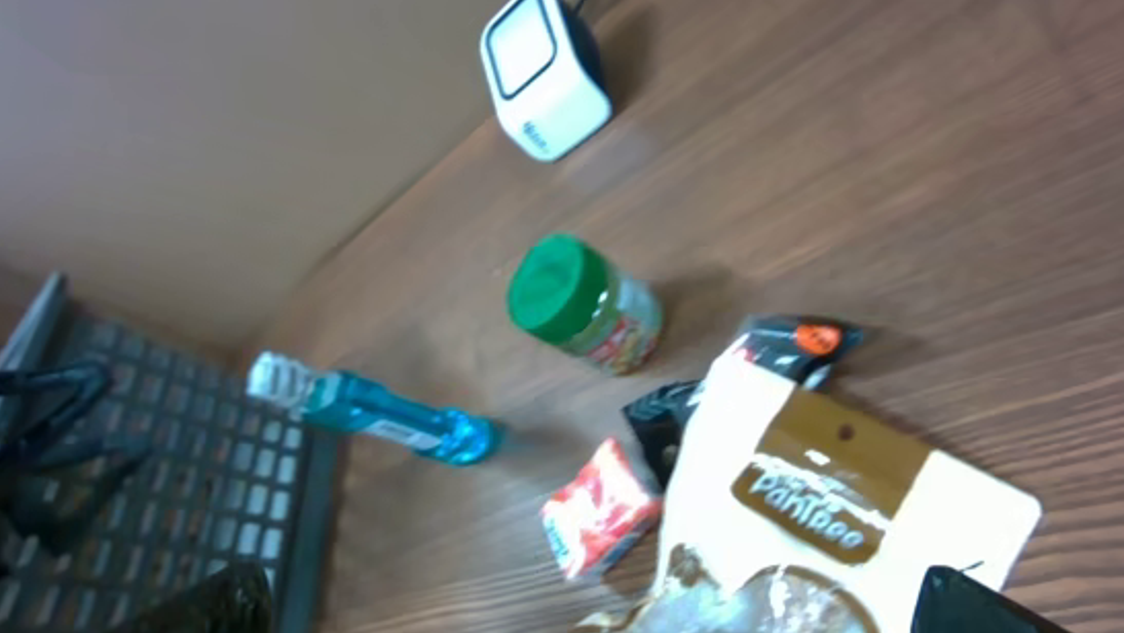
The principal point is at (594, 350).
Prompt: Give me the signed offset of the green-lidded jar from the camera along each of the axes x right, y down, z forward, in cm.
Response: (-0.8, -2.8, 38.7)

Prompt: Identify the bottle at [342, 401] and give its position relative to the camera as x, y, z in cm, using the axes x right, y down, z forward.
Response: (-16.4, 3.2, 43.4)

